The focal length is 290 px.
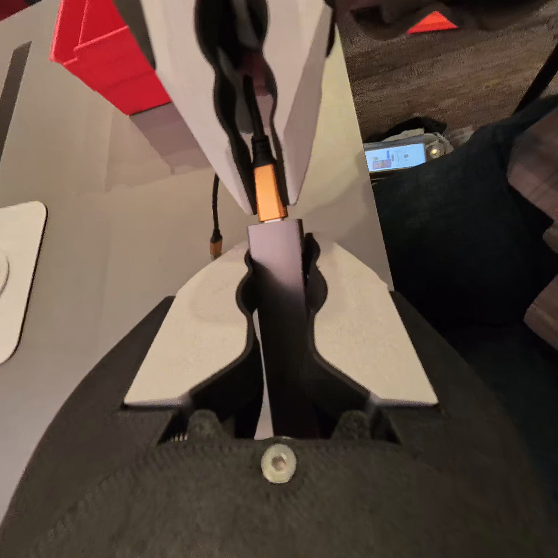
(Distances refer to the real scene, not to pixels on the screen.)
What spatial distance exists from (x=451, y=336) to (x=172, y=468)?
331mm

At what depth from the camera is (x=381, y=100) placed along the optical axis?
3.509 feet

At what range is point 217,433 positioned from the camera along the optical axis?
5.8 centimetres

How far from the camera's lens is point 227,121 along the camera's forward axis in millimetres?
104

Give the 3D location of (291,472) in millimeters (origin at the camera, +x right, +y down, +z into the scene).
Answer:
(2, 33, 51)

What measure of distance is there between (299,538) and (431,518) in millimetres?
20

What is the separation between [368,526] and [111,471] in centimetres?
4.4

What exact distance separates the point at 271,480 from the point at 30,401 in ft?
1.387

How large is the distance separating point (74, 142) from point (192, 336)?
1.676ft

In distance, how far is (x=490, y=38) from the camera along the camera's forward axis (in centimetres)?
100.3

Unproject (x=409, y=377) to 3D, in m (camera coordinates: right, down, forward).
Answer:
(0.031, 0.023, 0.068)

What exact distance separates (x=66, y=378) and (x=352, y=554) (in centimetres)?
39.4

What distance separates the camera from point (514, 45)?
3.194 ft

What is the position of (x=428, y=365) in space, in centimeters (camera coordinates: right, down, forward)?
(3.7, 2.1, 7.1)

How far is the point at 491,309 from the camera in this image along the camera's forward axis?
0.953 ft

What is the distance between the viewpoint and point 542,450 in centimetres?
21.7

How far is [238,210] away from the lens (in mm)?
321

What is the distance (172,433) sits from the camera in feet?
0.204
